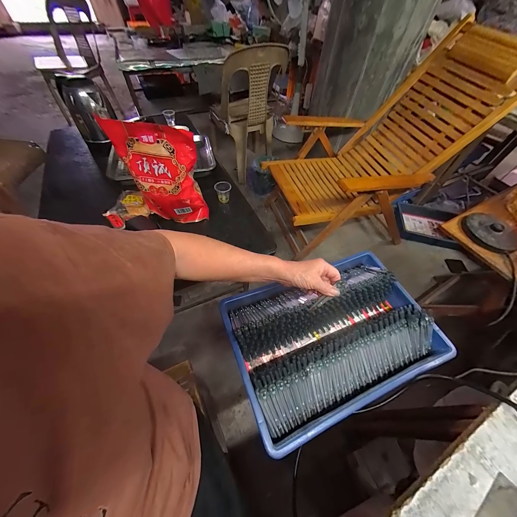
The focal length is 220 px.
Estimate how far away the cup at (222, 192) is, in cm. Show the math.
Edge pixels: (222, 181), (222, 203)
Actual size: about 7.5 cm
Size in pixels = 203 - 181 = 22 px
Distance from the camera = focal length * actual size / size in pixels = 220 * 7.5 / 22 = 75.0 cm
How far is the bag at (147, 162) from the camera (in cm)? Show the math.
Edge pixels: (94, 116), (208, 219)
Actual size: about 39.2 cm
Size in pixels = sqrt((208 - 94)^2 + (219 - 116)^2) = 154 px
Distance from the camera = focal length * actual size / size in pixels = 220 * 39.2 / 154 = 56.0 cm
